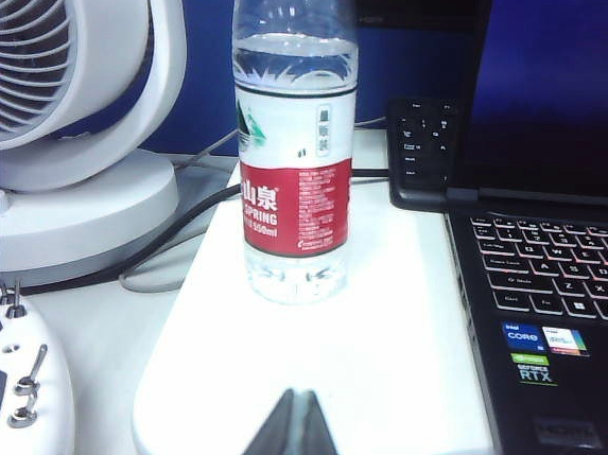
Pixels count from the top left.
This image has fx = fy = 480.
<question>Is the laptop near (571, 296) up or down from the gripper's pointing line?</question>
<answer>down</answer>
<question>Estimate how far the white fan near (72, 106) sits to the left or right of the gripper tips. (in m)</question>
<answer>0.179 to the left</answer>
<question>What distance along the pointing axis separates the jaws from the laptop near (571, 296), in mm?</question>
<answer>154</answer>
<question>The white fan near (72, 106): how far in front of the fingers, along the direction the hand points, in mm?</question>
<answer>253</answer>
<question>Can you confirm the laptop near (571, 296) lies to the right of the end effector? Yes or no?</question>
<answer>yes</answer>
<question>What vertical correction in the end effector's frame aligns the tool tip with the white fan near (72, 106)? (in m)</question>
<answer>0.024 down</answer>
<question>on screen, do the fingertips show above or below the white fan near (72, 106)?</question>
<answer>below</answer>
